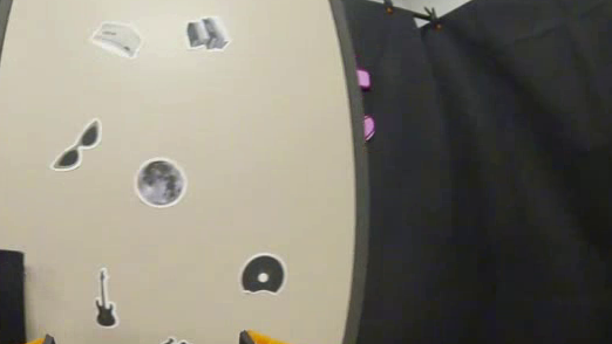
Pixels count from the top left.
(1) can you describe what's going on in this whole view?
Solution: a pale board with a dark edge has black, white and grey cutout pictures stuck on it, including a moon, a guitar and a pair of sunglasses. dark fabric hangs to the right of it, with two small pink items near the board's edge. bits of orange and black show at the bottom of the view.
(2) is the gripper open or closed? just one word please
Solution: open
(3) Say the depth of the point at (7, 298). Tell me briefly.
Solution: Somewhere near 22.3cm.
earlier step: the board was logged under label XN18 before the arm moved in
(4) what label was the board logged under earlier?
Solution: the board was logged under label XN18.
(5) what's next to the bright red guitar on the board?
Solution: the guitar is black, not red
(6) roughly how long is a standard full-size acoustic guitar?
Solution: about 1 metre
